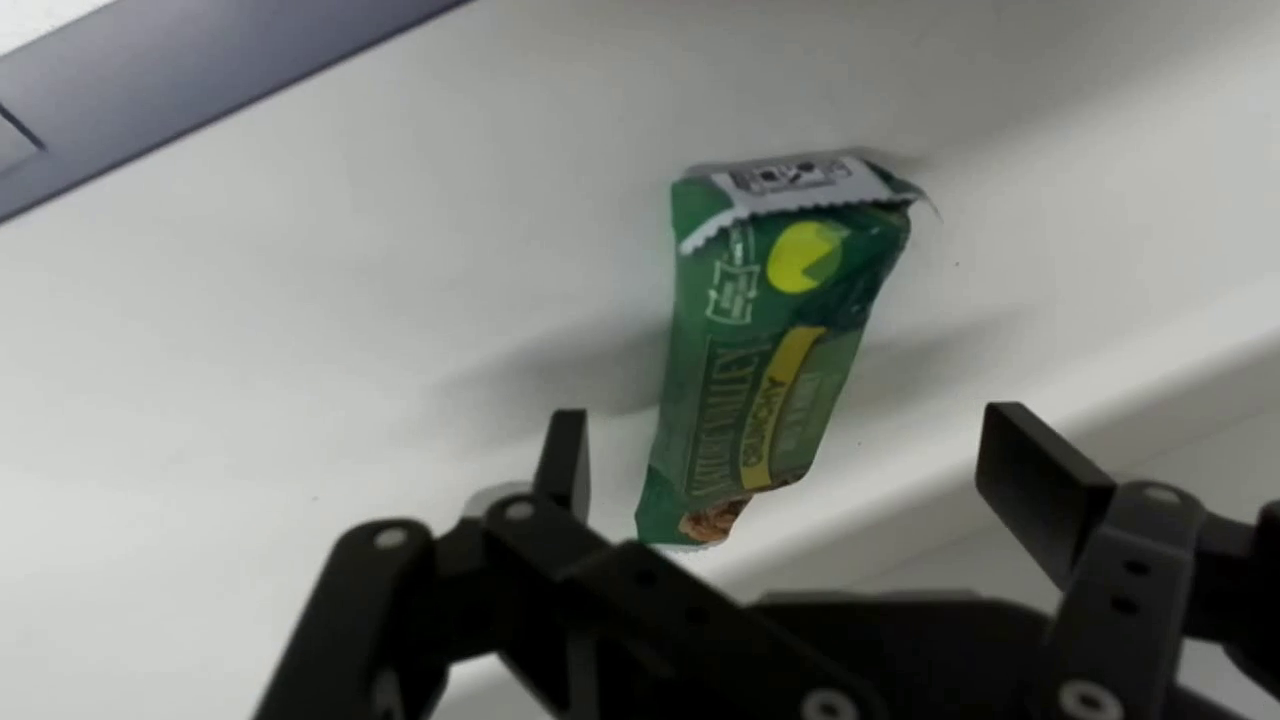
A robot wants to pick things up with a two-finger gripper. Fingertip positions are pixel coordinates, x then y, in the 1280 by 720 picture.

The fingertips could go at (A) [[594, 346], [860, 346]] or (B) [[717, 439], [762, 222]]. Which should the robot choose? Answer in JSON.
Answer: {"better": "A", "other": "too_narrow"}

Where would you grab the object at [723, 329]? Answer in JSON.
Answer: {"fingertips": [[565, 344], [876, 357]]}

